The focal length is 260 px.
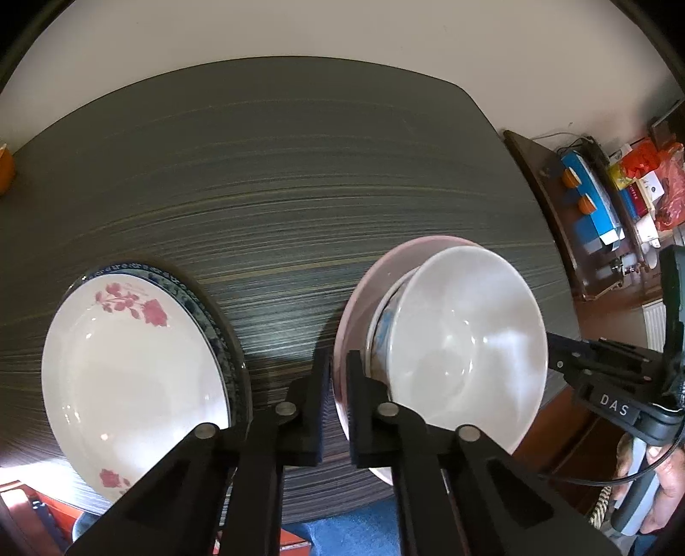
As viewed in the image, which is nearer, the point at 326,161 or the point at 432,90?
the point at 326,161

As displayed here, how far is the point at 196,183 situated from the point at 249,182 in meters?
0.052

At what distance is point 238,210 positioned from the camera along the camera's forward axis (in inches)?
8.06

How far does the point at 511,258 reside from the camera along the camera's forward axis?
27.0 cm

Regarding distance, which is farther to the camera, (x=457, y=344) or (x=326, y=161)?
(x=326, y=161)

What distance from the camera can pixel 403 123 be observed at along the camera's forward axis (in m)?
0.290

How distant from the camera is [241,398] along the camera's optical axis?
14.7cm

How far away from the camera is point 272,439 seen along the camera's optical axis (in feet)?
0.214

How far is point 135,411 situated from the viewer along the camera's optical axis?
133mm

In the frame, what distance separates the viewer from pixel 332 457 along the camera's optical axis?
0.170 m

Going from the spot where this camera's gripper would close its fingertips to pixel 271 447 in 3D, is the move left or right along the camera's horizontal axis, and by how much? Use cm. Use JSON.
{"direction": "left", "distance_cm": 2.0}

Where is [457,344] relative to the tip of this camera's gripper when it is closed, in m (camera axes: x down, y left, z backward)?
(0.001, -0.074, -0.025)

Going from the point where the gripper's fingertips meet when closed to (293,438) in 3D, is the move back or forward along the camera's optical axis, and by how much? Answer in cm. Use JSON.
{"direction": "back", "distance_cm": 5.9}

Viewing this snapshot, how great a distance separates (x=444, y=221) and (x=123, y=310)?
0.990 feet

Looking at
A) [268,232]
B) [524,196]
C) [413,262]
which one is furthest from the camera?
[524,196]

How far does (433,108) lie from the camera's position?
326 millimetres

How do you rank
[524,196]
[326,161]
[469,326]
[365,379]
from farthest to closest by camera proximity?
1. [524,196]
2. [326,161]
3. [469,326]
4. [365,379]

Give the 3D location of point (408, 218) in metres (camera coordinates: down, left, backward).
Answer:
(-0.070, -0.064, -0.244)

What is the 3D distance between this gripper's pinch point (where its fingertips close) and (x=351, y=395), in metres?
0.040

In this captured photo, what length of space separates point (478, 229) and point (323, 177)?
0.594 feet

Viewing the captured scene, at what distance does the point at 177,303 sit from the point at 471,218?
0.968 ft

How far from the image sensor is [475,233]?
0.264 m

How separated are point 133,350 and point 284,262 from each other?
0.138 m

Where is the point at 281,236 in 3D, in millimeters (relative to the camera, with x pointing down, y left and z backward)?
(-44, 51, -208)

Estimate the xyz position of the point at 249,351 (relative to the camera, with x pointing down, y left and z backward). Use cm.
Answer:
(4.5, 6.8, -17.9)

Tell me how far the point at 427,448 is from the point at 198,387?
0.147 metres

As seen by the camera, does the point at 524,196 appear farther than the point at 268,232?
Yes
